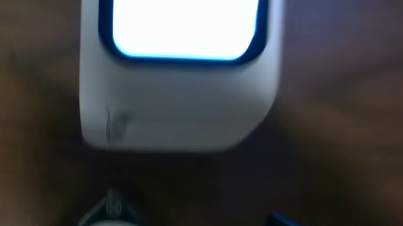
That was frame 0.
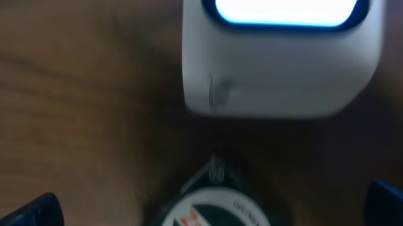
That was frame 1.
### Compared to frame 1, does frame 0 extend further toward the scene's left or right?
right

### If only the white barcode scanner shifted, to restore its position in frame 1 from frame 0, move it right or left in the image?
right

